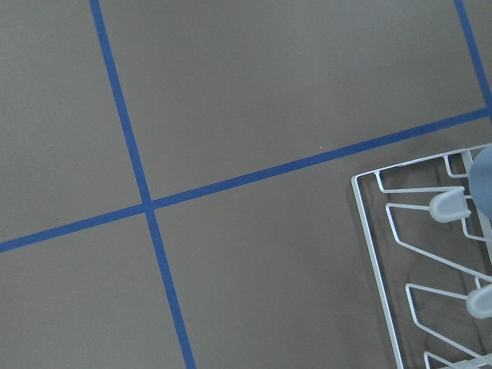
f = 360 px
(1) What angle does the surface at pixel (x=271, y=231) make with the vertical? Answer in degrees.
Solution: About 90 deg.
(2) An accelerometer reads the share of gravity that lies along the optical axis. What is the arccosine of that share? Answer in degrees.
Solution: About 3 deg.
